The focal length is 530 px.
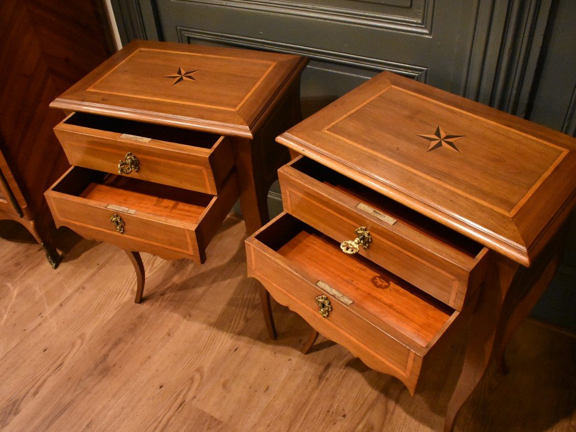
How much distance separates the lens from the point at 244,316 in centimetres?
158

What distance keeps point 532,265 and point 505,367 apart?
45 cm

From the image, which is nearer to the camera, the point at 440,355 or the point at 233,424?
the point at 440,355

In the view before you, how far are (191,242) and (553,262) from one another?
787mm

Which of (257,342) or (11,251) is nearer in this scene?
(257,342)

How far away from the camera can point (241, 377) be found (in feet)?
4.66

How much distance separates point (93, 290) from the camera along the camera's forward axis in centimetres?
169

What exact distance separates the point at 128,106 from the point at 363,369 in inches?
35.3

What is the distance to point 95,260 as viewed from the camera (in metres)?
1.80

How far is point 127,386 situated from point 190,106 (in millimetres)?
770

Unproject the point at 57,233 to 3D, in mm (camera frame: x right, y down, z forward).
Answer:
(-837, 65, 1918)

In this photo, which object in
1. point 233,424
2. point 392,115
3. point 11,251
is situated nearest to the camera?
point 392,115

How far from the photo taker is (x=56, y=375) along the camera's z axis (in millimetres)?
1455

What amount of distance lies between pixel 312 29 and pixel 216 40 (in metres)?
0.33

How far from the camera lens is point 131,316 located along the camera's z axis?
5.24 feet

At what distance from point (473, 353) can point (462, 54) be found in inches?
26.3

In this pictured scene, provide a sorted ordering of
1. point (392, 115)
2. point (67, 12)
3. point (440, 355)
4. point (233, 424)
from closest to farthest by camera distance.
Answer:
point (440, 355)
point (392, 115)
point (233, 424)
point (67, 12)

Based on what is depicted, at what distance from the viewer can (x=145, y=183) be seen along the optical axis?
1.41 metres

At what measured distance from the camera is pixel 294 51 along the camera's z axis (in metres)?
1.46

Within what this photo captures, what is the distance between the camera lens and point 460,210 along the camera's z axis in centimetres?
88

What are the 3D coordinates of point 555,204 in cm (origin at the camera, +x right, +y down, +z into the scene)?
(44, -2, 88)

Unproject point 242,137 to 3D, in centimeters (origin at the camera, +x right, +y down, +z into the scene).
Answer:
(-10, -17, 112)

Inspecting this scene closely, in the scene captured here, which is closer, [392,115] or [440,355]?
[440,355]
